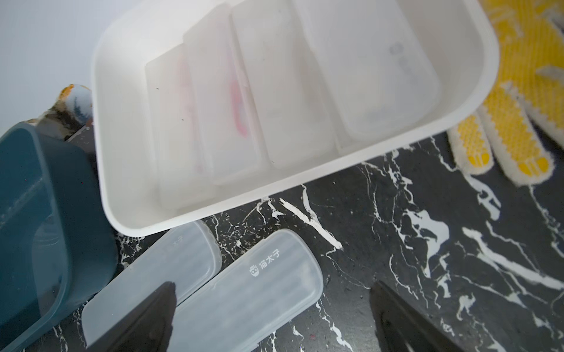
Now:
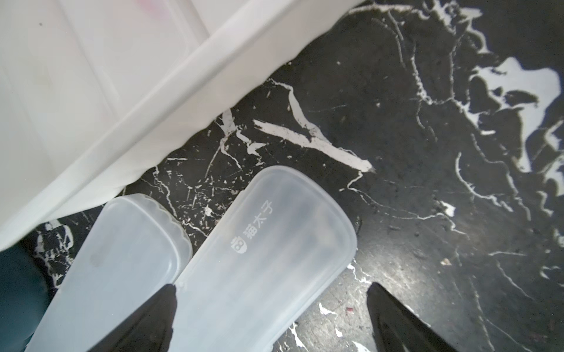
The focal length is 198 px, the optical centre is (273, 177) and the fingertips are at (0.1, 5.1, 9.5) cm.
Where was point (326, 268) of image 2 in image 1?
[301, 301]
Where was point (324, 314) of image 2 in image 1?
[295, 335]
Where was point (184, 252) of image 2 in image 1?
[217, 265]
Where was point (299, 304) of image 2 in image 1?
[280, 320]
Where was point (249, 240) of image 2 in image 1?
[261, 269]
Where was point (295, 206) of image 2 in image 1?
[292, 257]
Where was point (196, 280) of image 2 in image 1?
[222, 285]
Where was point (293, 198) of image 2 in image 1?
[292, 252]
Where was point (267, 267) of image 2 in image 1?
[267, 290]
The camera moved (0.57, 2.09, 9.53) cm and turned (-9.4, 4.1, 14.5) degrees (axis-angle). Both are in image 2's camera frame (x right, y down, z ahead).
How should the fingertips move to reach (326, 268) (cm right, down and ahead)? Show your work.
In image 1: (301, 301)
Lens distortion: small, but non-square pixels can throw off triangulation
Depth ≈ 12.6 cm
Right of the camera ≈ 3.4 cm
Down from the camera ≈ 5.4 cm
Offset = (right, down, depth) - fingertips = (3.4, 5.4, 12.6) - (0.1, 5.1, 9.5) = (3.3, 0.3, 3.1) cm
If I closed now, would that point be between the fingertips? no
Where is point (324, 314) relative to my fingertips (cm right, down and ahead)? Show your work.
In image 1: (295, 335)
Lens distortion: small, but non-square pixels can throw off triangulation
Depth ≈ 13.8 cm
Right of the camera ≈ 3.6 cm
Down from the camera ≈ 8.9 cm
Offset = (right, down, depth) - fingertips = (3.6, 8.9, 13.8) - (0.1, 5.1, 9.5) = (3.5, 3.8, 4.3) cm
If I closed now, would that point be between the fingertips? no
